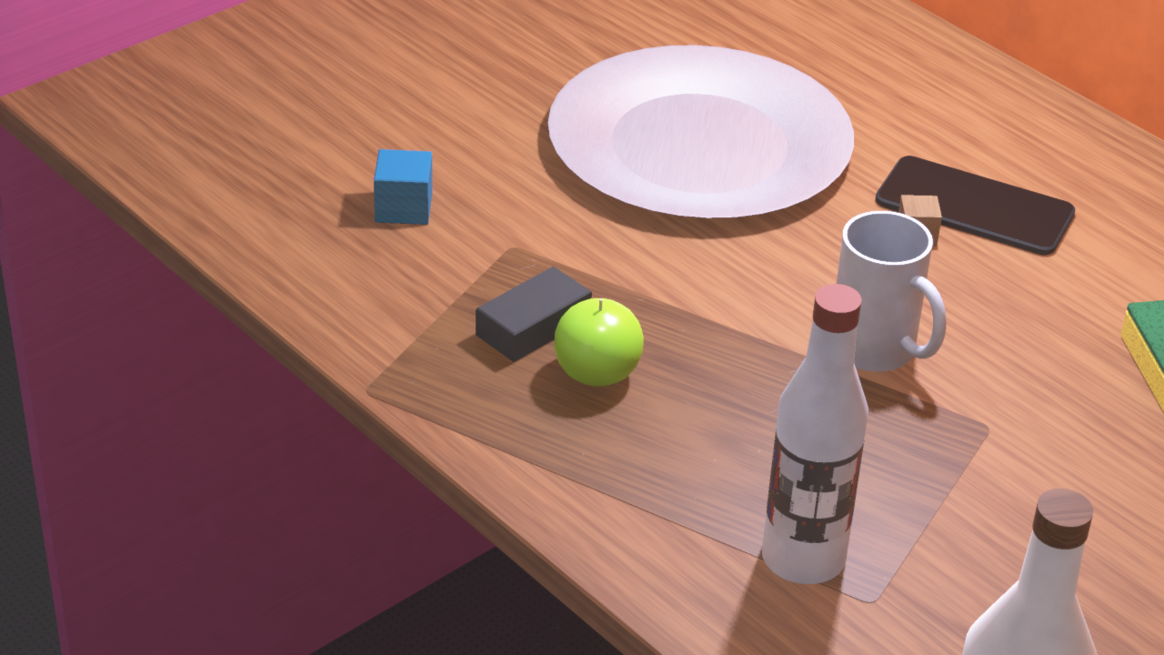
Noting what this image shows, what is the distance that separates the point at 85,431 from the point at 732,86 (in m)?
0.757

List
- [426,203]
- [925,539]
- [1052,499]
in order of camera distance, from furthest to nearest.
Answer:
1. [426,203]
2. [925,539]
3. [1052,499]

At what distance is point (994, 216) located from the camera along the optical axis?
6.381 ft

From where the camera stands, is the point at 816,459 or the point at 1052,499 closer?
the point at 1052,499

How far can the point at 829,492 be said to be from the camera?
155.5 centimetres

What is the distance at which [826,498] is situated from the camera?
1.557 metres

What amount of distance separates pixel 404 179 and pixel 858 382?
51.8cm

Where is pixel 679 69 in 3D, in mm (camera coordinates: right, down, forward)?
(89, -235, 2098)

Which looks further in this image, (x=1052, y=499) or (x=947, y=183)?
(x=947, y=183)

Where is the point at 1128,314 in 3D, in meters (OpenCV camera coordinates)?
(0.432, -0.010, 1.818)

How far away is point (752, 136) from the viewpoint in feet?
6.670

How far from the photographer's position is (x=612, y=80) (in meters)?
2.077

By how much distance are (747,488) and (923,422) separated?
0.158 meters

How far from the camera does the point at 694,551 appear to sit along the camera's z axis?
1.631 meters

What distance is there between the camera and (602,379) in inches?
68.47

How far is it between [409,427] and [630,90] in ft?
1.594

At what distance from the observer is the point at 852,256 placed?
5.711ft
